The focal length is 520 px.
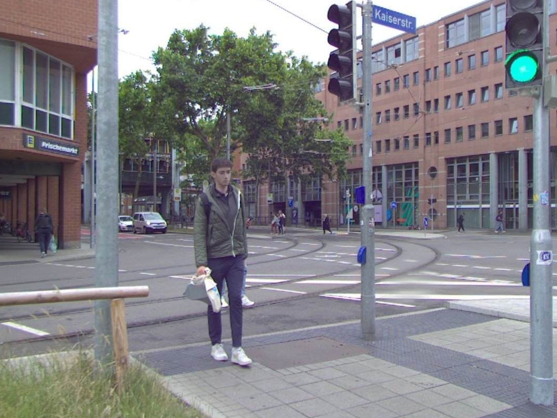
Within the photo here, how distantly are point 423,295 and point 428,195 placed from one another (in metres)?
40.8

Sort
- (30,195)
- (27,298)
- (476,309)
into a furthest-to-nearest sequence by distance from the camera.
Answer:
(30,195)
(27,298)
(476,309)

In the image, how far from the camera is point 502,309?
7.11 meters

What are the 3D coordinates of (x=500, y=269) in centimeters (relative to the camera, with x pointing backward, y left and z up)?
(-1311, -562, -146)

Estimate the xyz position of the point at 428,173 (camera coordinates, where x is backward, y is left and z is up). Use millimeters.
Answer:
(-53095, -15374, 3502)

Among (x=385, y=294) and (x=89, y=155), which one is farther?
(x=385, y=294)

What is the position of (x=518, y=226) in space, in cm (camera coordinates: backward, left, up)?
(-4403, -2037, -145)

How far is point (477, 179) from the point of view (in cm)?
4805

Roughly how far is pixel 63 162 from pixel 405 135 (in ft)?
132

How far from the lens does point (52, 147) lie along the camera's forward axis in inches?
792

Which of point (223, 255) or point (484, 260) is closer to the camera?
point (223, 255)

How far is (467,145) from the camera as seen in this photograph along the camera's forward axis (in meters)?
48.4

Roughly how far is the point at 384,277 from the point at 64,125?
15.4m

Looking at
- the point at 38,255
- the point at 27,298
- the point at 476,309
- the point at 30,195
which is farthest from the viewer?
the point at 30,195

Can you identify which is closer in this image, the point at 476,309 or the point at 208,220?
the point at 208,220

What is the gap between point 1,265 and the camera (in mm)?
14852

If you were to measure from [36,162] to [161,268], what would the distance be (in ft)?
37.0

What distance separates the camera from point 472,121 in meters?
48.0

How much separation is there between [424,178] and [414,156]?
2.57 meters

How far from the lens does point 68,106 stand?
2157 cm

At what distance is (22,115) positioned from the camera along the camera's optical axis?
18.8 m

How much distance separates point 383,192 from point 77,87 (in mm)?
41251

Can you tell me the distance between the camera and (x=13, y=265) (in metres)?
14.9
